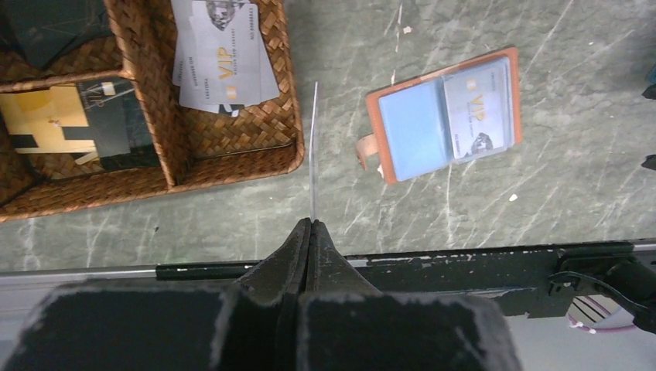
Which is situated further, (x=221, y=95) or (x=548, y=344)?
(x=548, y=344)

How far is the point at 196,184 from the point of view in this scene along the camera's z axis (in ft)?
0.882

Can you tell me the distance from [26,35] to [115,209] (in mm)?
169

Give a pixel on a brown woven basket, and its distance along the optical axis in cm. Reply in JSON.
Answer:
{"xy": [232, 166], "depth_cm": 30.2}

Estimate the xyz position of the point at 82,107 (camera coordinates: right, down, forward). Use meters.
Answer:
(-0.219, -0.072, 0.296)

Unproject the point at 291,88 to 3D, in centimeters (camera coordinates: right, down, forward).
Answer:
(-2.7, -7.3, 24.7)

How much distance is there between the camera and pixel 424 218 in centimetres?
40.6

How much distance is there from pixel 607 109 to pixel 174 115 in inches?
18.44

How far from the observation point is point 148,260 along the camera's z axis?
1.242 feet

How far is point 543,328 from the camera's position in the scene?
519mm

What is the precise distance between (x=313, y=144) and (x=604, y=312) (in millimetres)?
543

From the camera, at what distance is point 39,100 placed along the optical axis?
0.290m

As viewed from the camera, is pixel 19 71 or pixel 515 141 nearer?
pixel 19 71

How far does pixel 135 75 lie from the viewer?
23.0cm

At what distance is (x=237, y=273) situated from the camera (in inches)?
15.85

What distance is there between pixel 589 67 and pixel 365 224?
29.7 centimetres

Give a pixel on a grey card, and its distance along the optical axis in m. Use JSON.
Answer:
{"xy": [480, 108], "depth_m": 0.340}

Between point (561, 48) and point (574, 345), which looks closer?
point (561, 48)

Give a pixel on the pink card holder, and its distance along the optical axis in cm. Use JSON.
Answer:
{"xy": [441, 112], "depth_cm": 34.2}

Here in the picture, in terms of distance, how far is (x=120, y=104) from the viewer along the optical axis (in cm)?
29.9
